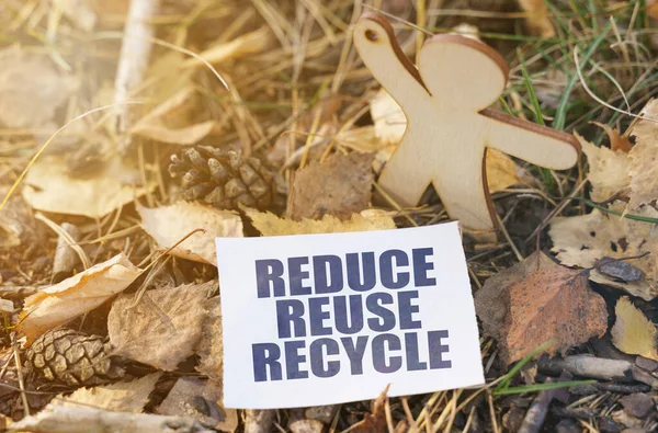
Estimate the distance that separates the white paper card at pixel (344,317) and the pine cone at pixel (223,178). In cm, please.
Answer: 7.7
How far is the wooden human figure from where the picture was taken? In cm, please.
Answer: 32.8
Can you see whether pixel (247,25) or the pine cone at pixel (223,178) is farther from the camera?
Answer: pixel (247,25)
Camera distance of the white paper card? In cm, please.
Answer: 32.4
